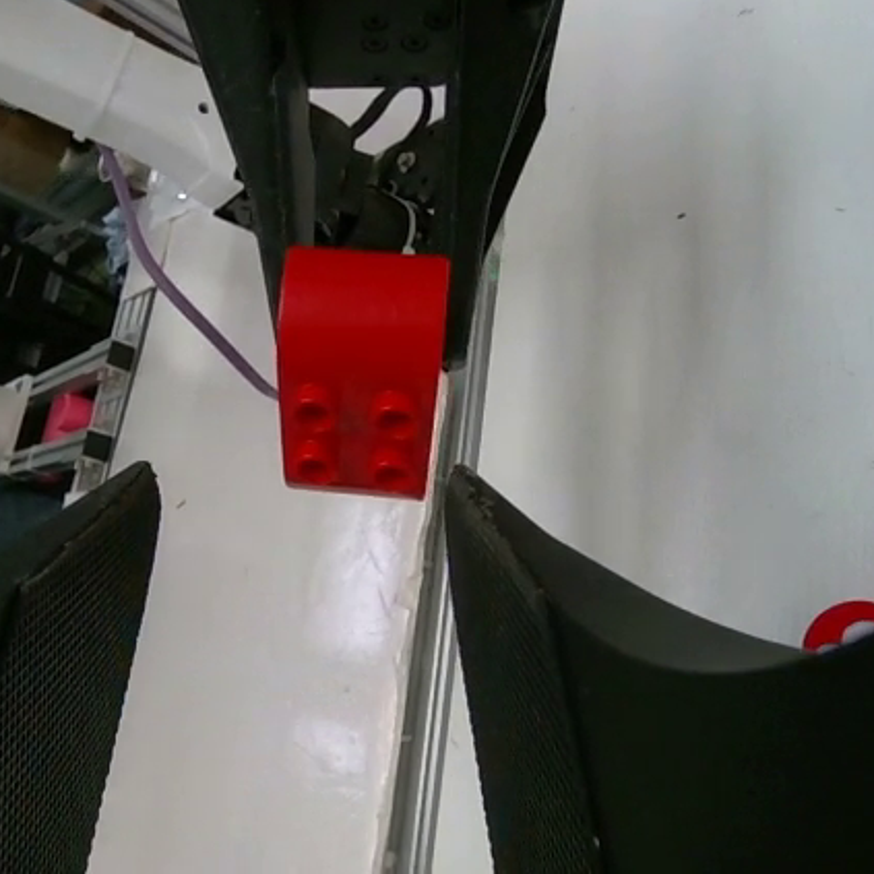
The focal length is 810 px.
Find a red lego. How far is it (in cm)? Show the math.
Pixel: (360, 331)
Edges: (349, 488), (367, 253)
Size in pixels = √((367 - 349)² + (488 - 253)²) = 236 px
Physical size ≈ 4.8 cm
Distance from the camera = focal length × physical size / size in pixels = 810 × 4.8 / 236 = 16.5 cm
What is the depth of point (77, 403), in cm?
100.6
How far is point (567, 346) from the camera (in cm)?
43.8
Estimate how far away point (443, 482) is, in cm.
47.8
